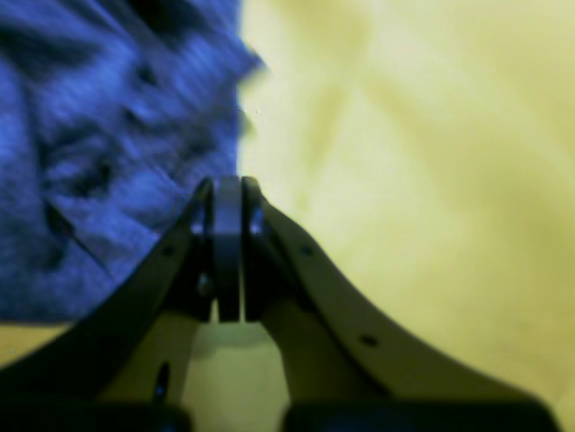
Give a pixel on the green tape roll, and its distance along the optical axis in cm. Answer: I can't answer that: there isn't a green tape roll in the photo.
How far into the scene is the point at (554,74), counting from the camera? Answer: 15.4 cm from the camera.
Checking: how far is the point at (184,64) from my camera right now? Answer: That's 14.3 cm.
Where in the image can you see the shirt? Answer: (13,168)
